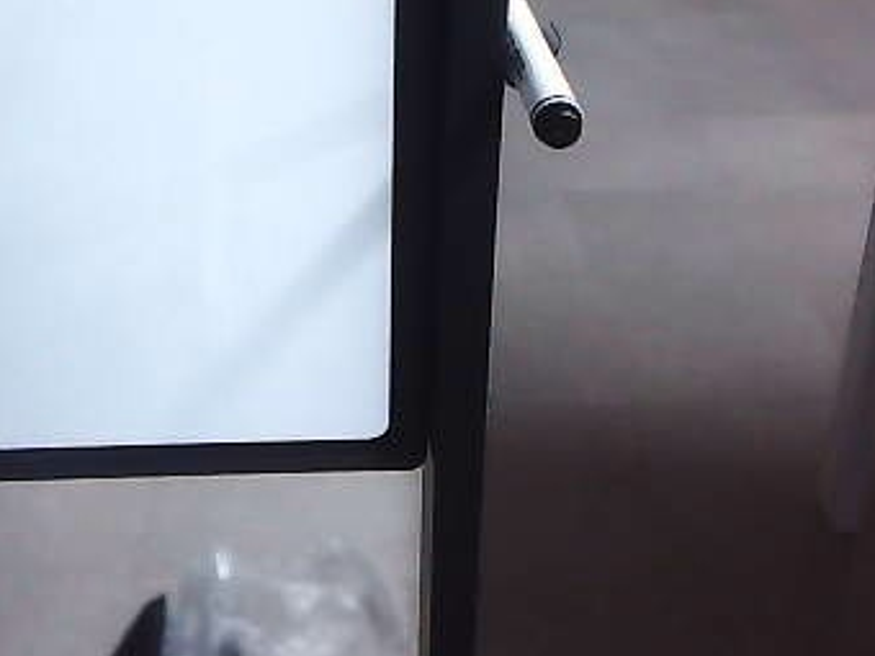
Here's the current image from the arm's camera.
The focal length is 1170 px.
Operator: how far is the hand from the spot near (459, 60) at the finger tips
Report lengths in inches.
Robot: 12.8
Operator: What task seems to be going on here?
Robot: No clear task is visible.
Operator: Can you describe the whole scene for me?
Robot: A bright, pale panel with a black border fills the upper left, next to a dark upright strip running down the picture. A white cylindrical object with a black end sticks out to the right of the strip near the top. Below the panel is something blurry and clear or shiny, and the right side shows a blurry grayish-brown surface that gets darker toward the bottom.
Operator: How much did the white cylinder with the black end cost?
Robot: Can't tell from the photo.
